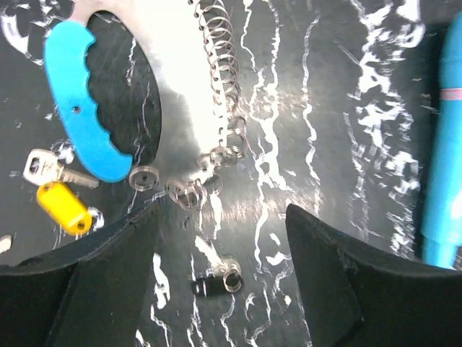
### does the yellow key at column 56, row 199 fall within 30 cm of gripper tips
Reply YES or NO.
YES

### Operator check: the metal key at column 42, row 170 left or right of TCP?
left

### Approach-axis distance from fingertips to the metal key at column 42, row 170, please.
5.9 cm

